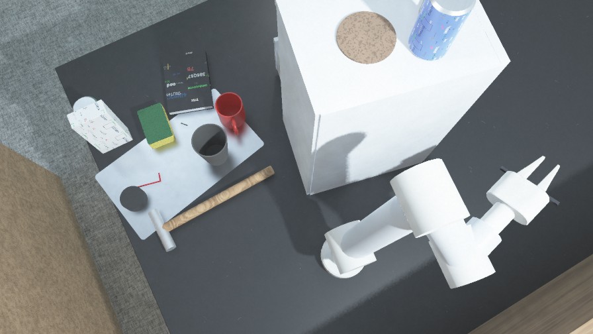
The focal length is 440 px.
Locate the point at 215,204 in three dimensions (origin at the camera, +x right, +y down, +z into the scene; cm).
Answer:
(-20.8, 9.6, 112.4)

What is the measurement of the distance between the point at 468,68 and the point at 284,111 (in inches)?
20.37

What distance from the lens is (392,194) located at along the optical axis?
115.5 centimetres

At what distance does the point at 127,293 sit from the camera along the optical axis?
65.91 inches

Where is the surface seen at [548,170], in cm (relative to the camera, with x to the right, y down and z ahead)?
(67.9, 1.0, 117.7)

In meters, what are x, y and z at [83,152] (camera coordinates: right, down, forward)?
(-0.902, -0.060, 1.849)

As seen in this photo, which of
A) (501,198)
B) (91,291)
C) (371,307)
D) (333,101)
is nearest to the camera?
(333,101)

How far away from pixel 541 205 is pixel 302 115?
463 mm

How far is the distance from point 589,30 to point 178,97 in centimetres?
123.2

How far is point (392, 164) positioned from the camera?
3.619ft

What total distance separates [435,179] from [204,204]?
0.66m

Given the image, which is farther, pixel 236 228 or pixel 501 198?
pixel 236 228

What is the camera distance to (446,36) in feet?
2.10

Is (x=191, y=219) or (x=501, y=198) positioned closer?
(x=501, y=198)

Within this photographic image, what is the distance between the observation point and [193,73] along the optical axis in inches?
48.89

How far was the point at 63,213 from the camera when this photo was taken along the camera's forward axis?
65.40 inches

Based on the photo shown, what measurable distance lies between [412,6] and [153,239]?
2.672ft

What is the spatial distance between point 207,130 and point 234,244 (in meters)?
0.30

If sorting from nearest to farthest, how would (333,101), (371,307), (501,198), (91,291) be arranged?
(333,101), (501,198), (371,307), (91,291)

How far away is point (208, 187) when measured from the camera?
1158 millimetres

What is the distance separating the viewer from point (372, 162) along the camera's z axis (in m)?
1.03

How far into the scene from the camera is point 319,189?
44.41 inches
